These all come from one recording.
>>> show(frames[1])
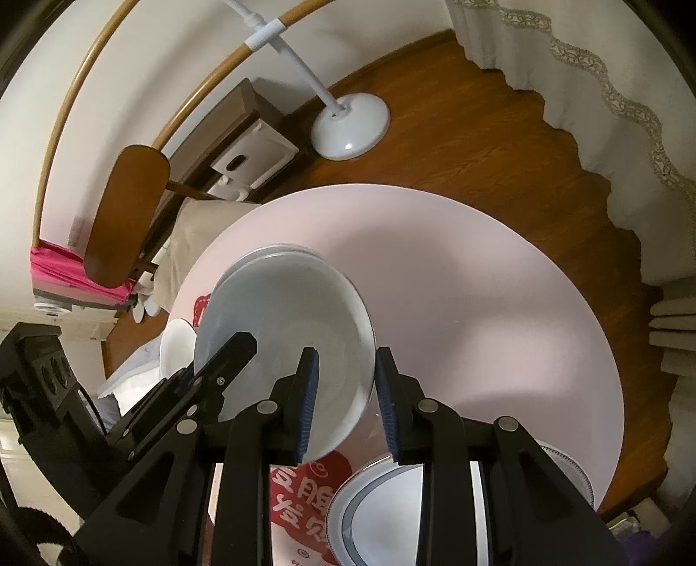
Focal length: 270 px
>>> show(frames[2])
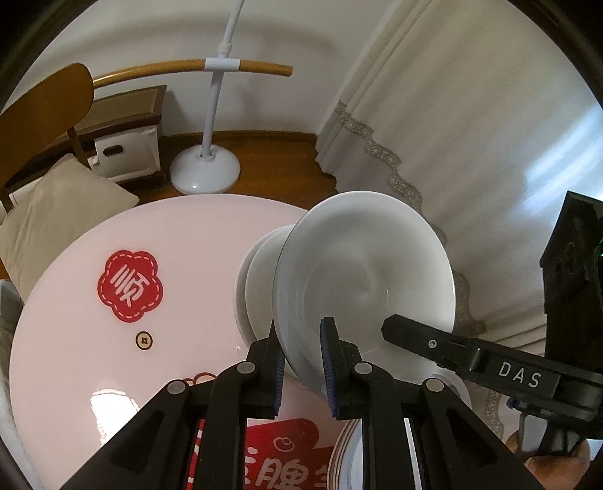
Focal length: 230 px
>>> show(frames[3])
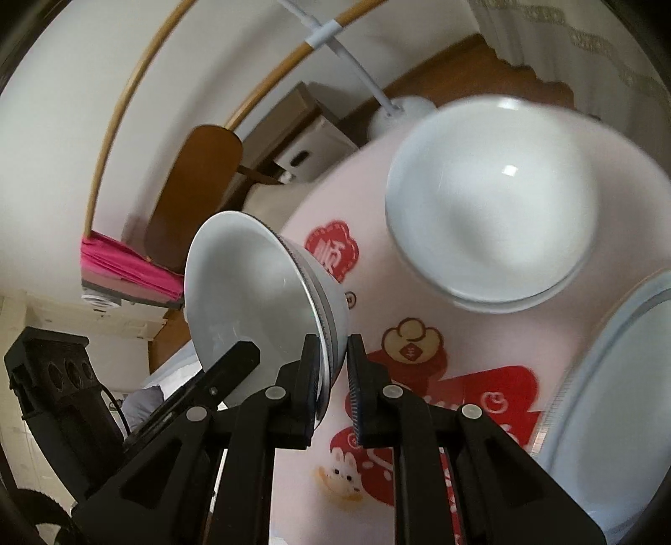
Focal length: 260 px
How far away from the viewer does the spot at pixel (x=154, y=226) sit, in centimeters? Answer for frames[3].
The range from the camera to the spot at pixel (x=154, y=226) is 66.5 cm.
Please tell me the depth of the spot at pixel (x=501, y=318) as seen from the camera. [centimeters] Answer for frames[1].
The distance between the lens and the spot at pixel (x=501, y=318) is 15.7 cm.
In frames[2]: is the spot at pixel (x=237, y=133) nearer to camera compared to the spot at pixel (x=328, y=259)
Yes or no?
no
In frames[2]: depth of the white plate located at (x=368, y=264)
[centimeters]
From the lens, the white plate located at (x=368, y=264) is about 16.5 cm away.
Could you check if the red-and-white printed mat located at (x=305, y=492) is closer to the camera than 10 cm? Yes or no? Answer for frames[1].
no
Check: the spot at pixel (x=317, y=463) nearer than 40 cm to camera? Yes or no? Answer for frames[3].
yes
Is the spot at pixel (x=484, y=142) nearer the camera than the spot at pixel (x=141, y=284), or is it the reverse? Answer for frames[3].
Checking the spot at pixel (x=484, y=142) against the spot at pixel (x=141, y=284), the one with less depth is the spot at pixel (x=484, y=142).
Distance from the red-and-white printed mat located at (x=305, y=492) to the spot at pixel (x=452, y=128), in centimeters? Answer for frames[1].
The 3D distance between the spot at pixel (x=452, y=128) and the red-and-white printed mat located at (x=305, y=492) comes to 121.0 cm.
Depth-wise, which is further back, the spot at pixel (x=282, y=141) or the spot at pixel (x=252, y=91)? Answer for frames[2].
Seen from the camera, of the spot at pixel (x=282, y=141) and the spot at pixel (x=252, y=91) the further one is the spot at pixel (x=282, y=141).
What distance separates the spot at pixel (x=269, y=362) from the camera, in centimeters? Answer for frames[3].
The camera is separated from the spot at pixel (x=269, y=362) by 16.0 cm.
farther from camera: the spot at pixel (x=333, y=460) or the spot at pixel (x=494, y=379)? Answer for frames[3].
Of the pair the spot at pixel (x=333, y=460) and the spot at pixel (x=494, y=379), the one farther out is the spot at pixel (x=333, y=460).
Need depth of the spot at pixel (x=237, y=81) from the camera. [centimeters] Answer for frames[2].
The z-distance from the camera to the spot at pixel (x=237, y=81) is 100.8 cm.
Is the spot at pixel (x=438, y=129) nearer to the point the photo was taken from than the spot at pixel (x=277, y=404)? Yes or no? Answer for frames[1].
no
